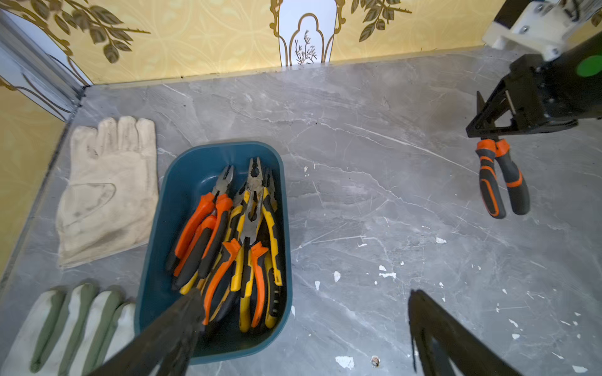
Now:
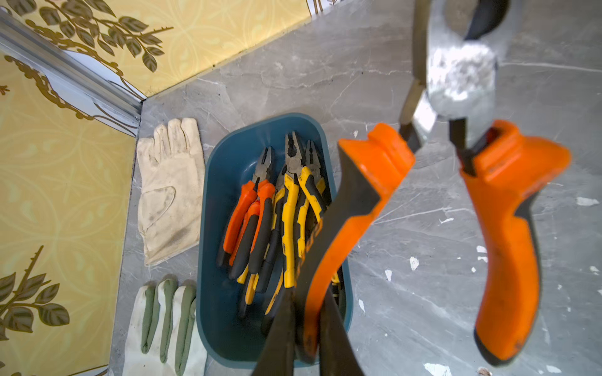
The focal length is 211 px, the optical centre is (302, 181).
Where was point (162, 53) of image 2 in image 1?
[129, 50]
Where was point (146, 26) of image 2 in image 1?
[120, 22]
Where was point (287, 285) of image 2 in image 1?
[233, 288]
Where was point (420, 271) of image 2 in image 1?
[340, 283]
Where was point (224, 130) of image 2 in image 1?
[184, 139]
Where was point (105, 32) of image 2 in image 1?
[68, 11]
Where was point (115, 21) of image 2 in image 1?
[86, 7]
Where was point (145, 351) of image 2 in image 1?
[35, 369]
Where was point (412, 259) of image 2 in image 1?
[336, 273]
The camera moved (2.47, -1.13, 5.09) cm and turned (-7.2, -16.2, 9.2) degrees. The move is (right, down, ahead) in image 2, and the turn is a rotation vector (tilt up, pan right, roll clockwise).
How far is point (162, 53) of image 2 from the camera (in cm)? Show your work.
Same point in image 1: (129, 50)
Lens distortion: small, but non-square pixels can throw off triangulation
Depth ≈ 43.8 cm
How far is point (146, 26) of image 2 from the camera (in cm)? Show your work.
Same point in image 1: (120, 22)
Lens distortion: small, but non-square pixels can throw off triangulation
Depth ≈ 39.2 cm
